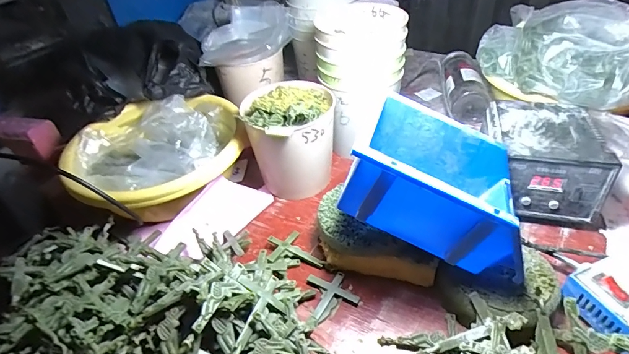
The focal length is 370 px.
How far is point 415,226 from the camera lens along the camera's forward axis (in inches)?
12.60

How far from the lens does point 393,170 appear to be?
288 millimetres

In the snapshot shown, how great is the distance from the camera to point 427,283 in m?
0.38

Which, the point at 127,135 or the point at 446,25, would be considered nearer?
the point at 127,135

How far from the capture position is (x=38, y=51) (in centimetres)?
74.7

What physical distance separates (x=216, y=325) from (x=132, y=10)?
0.67 m

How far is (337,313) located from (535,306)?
0.18 metres

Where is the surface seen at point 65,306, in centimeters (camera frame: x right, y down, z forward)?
(-21.7, 11.3, 32.3)

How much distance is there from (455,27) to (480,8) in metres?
0.09

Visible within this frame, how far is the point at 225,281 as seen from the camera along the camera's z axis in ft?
1.05

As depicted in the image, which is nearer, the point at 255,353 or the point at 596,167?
the point at 255,353

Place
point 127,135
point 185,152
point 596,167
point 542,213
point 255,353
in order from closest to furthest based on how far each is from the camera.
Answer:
1. point 255,353
2. point 596,167
3. point 542,213
4. point 185,152
5. point 127,135

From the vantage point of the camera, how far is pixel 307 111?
42.1 cm

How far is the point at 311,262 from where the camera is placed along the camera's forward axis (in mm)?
408

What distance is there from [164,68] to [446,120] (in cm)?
41.5

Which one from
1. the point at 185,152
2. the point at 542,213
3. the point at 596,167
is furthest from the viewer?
the point at 185,152

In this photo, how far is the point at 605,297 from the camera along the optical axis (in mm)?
311

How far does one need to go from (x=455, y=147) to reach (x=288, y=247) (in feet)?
0.69

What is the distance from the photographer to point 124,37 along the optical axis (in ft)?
1.87

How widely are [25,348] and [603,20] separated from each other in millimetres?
675

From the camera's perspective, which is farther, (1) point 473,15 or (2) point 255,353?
(1) point 473,15

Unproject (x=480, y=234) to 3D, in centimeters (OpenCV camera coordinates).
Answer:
(13.4, 4.7, 30.0)

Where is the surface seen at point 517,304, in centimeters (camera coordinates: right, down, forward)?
(17.7, 11.1, 32.2)
